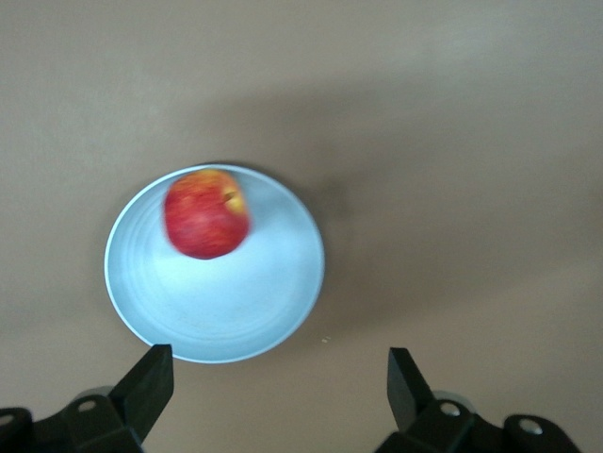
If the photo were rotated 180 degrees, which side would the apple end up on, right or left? Right.
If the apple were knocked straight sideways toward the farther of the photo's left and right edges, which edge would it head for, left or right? Right.
